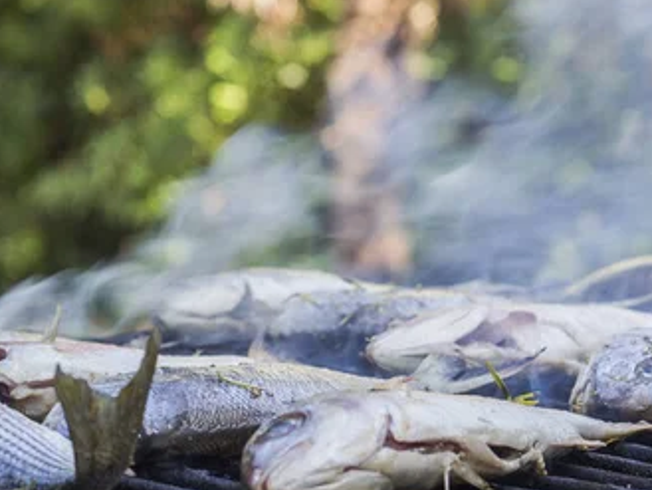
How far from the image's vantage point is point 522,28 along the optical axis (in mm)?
14583

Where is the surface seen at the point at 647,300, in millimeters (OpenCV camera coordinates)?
(1101, 191, 5487)

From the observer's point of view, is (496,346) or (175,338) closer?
(496,346)

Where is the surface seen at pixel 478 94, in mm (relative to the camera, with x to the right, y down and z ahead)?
(1461, -1444, 15384)

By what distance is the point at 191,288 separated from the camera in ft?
18.3

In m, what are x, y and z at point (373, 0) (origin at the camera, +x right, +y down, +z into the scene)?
(0.37, -1.92, 12.67)

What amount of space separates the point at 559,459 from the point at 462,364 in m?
0.58

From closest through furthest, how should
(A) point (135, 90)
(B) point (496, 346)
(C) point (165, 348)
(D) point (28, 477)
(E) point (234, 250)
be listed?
(D) point (28, 477) → (B) point (496, 346) → (C) point (165, 348) → (E) point (234, 250) → (A) point (135, 90)

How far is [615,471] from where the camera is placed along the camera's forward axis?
12.2ft

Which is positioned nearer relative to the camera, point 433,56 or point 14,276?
point 433,56

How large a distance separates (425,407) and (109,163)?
13.1 m

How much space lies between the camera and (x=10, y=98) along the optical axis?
17.5m

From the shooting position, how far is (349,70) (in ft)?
42.8

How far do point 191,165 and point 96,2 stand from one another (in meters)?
2.11

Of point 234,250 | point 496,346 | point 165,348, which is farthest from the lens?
point 234,250

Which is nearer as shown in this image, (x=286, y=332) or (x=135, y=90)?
(x=286, y=332)

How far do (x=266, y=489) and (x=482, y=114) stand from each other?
12.4 metres

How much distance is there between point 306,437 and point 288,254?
11139 mm

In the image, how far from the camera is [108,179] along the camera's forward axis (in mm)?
16418

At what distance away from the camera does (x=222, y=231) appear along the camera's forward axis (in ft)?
46.3

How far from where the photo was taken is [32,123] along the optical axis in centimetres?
1756

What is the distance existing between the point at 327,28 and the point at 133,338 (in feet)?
36.5

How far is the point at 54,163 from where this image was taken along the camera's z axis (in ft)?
58.9
